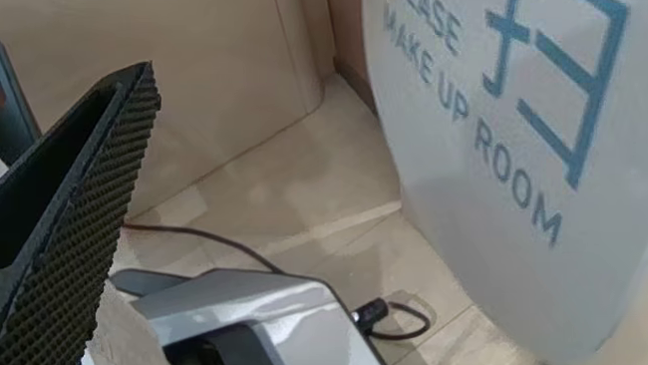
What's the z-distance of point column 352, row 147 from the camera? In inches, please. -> It's about 45.1 in away.
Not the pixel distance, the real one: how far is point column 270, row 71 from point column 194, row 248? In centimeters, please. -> It's about 32.2 cm.
